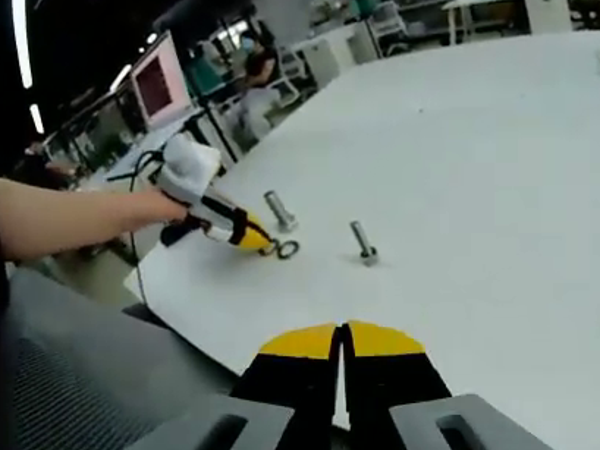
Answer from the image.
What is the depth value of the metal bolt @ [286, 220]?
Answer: approx. 46.5 cm
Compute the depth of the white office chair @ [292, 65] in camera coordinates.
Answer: approx. 376.5 cm
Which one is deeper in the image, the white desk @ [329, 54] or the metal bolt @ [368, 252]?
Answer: the white desk
